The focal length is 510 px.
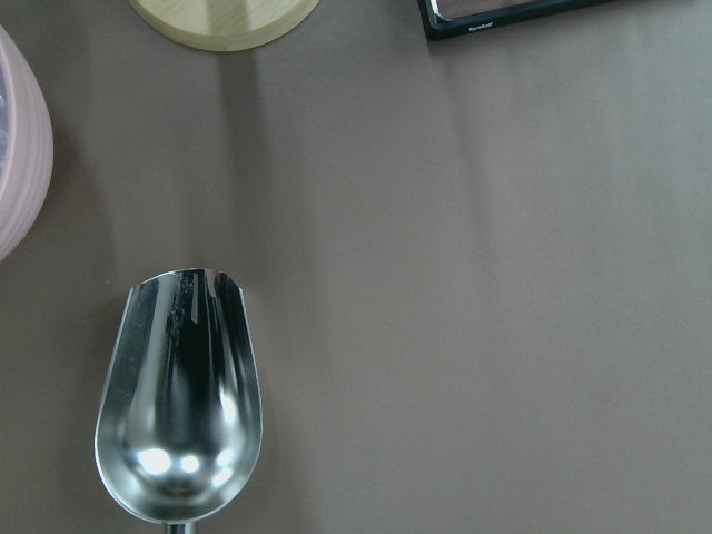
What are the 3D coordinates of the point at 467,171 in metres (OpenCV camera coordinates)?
(0.075, -0.063, 0.349)

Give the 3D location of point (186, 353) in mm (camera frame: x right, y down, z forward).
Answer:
(-107, 55, 321)

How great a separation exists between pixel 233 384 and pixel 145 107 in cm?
19.4

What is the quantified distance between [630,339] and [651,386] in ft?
0.114

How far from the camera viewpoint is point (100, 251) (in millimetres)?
344

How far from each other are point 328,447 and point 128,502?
0.405ft

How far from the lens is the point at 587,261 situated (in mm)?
348

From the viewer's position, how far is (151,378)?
0.315 m

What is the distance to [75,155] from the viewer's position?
34.5 cm

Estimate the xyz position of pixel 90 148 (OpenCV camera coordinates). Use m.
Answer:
(-0.179, -0.079, 0.345)

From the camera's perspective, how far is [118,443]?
0.302 metres

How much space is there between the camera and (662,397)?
347 mm

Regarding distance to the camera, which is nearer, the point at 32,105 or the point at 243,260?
the point at 32,105

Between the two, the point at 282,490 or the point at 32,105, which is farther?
the point at 282,490

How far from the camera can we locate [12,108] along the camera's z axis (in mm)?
246

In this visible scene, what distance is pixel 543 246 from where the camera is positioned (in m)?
0.348

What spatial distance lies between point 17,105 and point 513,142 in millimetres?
289

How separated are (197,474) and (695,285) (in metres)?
0.345

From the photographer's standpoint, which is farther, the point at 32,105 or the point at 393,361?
the point at 393,361

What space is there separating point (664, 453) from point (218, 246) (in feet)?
1.089

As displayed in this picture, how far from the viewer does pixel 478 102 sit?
1.148 feet
